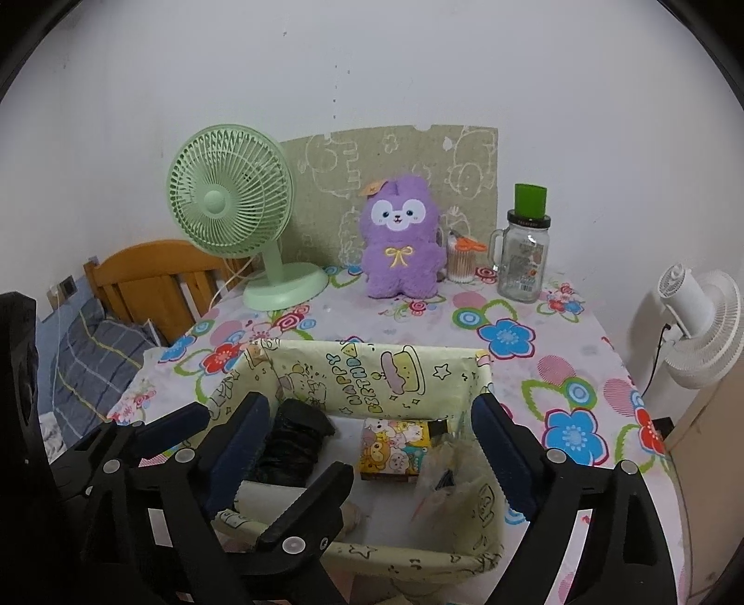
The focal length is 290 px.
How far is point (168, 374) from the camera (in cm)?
35.3
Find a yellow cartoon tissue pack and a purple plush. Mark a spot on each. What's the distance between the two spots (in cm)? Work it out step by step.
Yellow cartoon tissue pack: at (394, 446), depth ≈ 20.6 cm
Purple plush: at (401, 259), depth ≈ 43.9 cm
Gap across the image ≈ 19.4 cm
Depth gap = 43.9 - 20.6 = 23.3 cm
Straight-line distance = √(gap across the image² + depth gap²) = √(19.4² + 23.3²) = 30.3 cm
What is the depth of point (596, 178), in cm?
38.5
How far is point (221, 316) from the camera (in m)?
0.483
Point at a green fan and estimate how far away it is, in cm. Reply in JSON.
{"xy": [231, 187], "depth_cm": 32.8}
